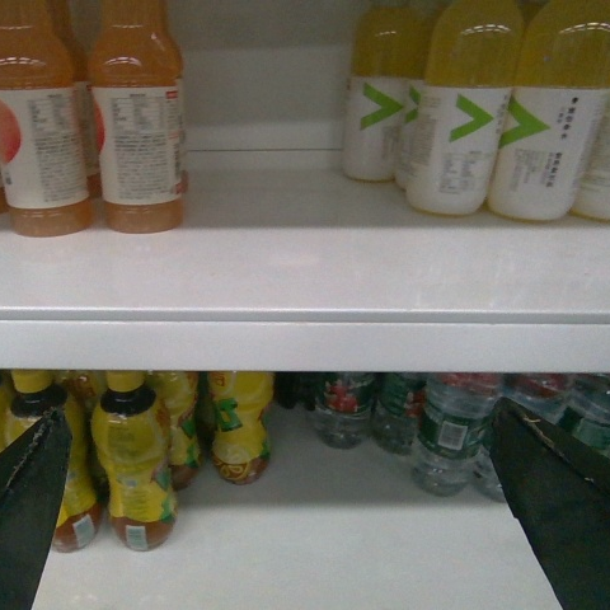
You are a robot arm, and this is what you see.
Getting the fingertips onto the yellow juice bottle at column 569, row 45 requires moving 23.2 cm right, 5.4 cm up and 32.9 cm forward.
